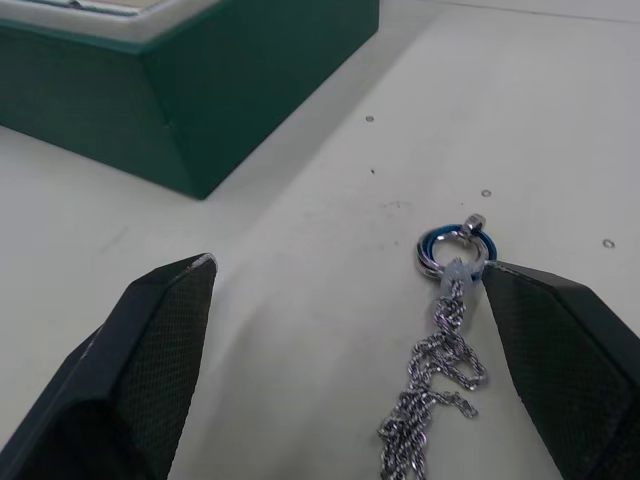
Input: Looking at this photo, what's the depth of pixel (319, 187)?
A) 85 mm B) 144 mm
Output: B)
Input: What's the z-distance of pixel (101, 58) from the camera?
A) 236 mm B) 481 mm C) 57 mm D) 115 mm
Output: D)
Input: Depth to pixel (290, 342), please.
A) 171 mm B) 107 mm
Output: B)
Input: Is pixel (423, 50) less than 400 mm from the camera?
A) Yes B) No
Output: A)
